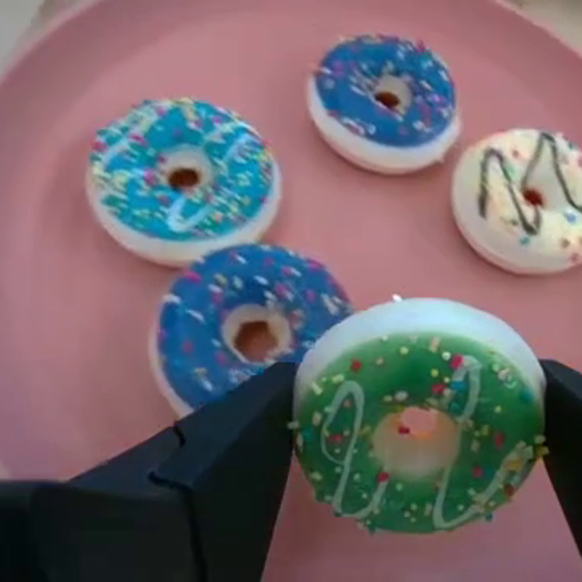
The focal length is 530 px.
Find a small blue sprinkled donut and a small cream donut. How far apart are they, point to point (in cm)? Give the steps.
Small blue sprinkled donut: at (383, 96), depth ≈ 16.1 cm
Small cream donut: at (531, 186), depth ≈ 15.2 cm
Offset across the image ≈ 5.2 cm
Depth offset = 16.1 - 15.2 = 0.9 cm
Total distance = √(offset across the image² + depth offset²) = √(5.2² + 0.9²) = 5.3 cm
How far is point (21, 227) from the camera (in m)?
0.122
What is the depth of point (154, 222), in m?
0.126
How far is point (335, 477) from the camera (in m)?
0.096
